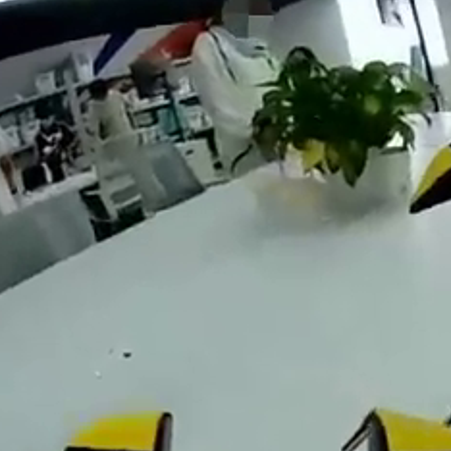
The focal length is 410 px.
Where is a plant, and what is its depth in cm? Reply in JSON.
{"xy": [332, 114], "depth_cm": 73.9}
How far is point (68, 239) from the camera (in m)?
1.157
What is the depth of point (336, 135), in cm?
74.2
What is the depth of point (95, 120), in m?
4.107
